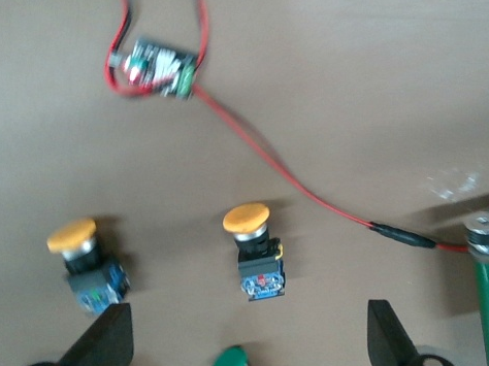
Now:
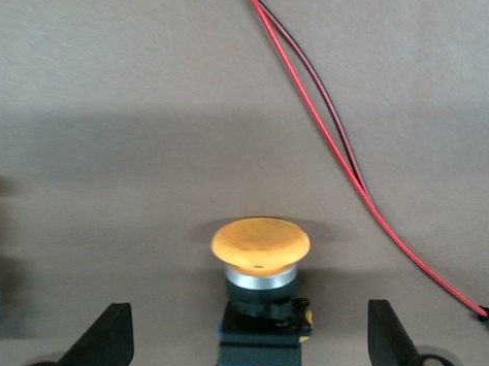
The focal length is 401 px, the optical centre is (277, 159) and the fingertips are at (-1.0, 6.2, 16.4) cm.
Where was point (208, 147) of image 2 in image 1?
[208, 177]
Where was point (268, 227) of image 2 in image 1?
[247, 209]
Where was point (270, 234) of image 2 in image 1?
[249, 212]
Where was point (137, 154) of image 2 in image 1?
[174, 188]
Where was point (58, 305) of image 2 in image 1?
[157, 269]
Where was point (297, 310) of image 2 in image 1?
[273, 244]
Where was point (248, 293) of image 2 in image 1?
[244, 242]
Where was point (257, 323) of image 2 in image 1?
[253, 255]
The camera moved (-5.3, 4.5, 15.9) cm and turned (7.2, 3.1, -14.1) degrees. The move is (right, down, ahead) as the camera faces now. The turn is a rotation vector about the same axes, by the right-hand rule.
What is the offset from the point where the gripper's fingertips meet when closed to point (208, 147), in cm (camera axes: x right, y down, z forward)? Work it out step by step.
In image 1: (208, 177)
Lens distortion: small
Without the rotation = (208, 177) rotated by (-7.2, -3.1, 14.1) degrees = (176, 207)
Disparity in y = 207 - 147 = 60 px
Pixels from centre = 207 - 159 = 48 px
Depth = (focal length * move down - pixels from centre * move ahead) / disparity = (401 * 4.5 - 48 * 15.9) / 60 = (1804.5 - 763.2) / 60 = 1041.3 / 60 = 17.4 cm
Right of the camera = (x - centre x) * depth / focal length = (208 - 277) * 17.4 / 401 = -3.0 cm
Down from the camera = (y - centre y) * depth / focal length = (147 - 159) * 17.4 / 401 = -0.5 cm
From the fingertips = (right, down, depth) - fingertips = (-3.0, -0.5, 17.4) - (-1.0, 6.2, 16.4) = (-2.0, -6.7, 1.0) cm
Would the fingertips close on that exact spot? no
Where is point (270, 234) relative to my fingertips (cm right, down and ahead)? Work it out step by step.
In image 1: (249, 212)
Lens distortion: small
Without the rotation = (249, 212) rotated by (-7.2, -3.1, 14.1) degrees = (208, 253)
Disparity in x = 208 - 270 = -62 px
Pixels from centre = 208 - 277 = -69 px
Depth = (focal length * move right - pixels from centre * move ahead) / disparity = (401 * (-5.3) - (-69) * 15.9) / (-62) = (-2125.3 - (-1097.1)) / (-62) = -1028.2 / (-62) = 16.6 cm
Right of the camera = (x - centre x) * depth / focal length = (270 - 277) * 16.6 / 401 = -0.3 cm
Down from the camera = (y - centre y) * depth / focal length = (234 - 159) * 16.6 / 401 = 3.1 cm
From the fingertips = (right, down, depth) - fingertips = (-0.3, 3.1, 16.6) - (-1.0, 6.2, 16.4) = (0.7, -3.1, 0.2) cm
Would the fingertips close on that exact spot? no
